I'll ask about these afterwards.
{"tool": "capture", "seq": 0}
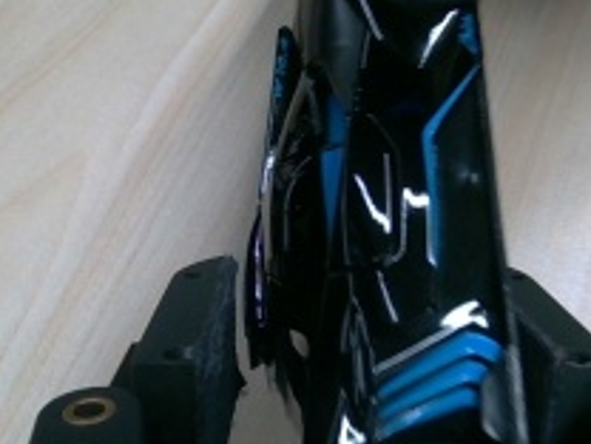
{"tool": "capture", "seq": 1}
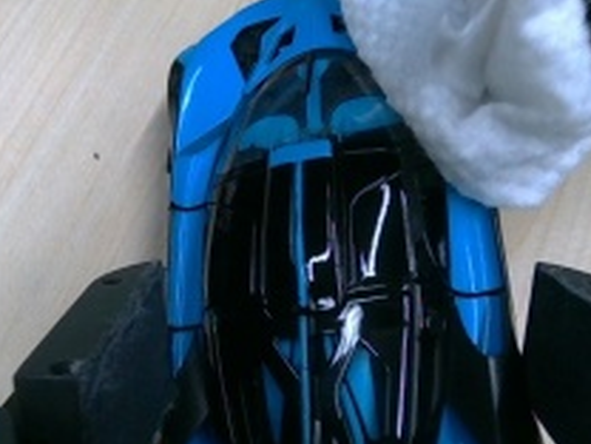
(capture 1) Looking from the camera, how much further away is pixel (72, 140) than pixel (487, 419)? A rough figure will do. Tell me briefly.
Close to 3 inches.

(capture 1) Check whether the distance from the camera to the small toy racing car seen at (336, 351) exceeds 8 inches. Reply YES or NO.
NO

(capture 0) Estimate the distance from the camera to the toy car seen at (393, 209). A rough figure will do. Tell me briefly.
Depth: 3 inches.

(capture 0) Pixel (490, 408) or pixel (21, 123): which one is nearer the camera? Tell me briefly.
Pixel (490, 408), I think.

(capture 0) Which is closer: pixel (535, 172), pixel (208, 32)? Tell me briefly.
Pixel (535, 172), by the look of it.

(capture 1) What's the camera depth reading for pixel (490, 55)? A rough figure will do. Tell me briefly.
Depth: 4 inches.

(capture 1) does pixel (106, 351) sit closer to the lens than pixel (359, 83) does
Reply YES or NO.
YES

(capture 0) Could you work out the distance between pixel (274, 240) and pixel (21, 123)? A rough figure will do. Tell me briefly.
Around 4 inches.

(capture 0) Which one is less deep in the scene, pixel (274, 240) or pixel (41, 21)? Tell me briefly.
It looks like pixel (274, 240) is nearer.

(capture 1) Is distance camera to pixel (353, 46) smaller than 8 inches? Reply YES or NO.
YES

